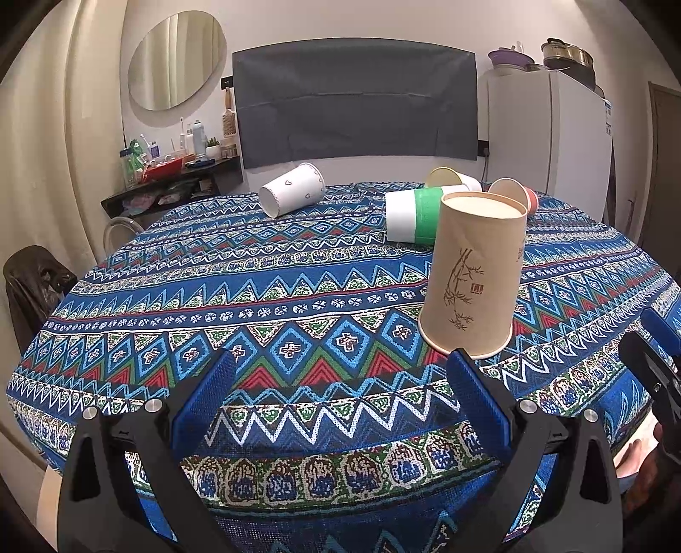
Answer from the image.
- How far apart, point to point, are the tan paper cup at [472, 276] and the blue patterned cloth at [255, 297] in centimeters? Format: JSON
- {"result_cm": 16.7}
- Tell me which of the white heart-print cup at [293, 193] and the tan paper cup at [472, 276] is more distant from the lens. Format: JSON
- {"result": "white heart-print cup"}
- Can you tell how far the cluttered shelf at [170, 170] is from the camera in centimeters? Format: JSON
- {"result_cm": 87.8}
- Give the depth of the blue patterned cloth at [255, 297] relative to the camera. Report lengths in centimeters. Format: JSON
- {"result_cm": 21.3}
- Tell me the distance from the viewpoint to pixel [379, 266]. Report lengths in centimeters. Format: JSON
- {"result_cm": 24.6}
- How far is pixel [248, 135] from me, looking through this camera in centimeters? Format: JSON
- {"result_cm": 103.6}
